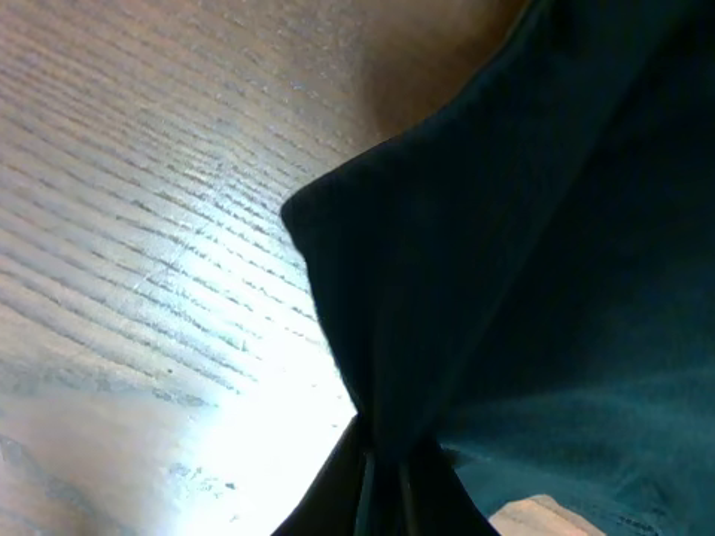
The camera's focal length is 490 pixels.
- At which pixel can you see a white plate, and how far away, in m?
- I can't tell, because I don't see any white plate.
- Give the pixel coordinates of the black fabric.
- (615, 224)
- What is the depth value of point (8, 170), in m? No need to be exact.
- approx. 0.14 m
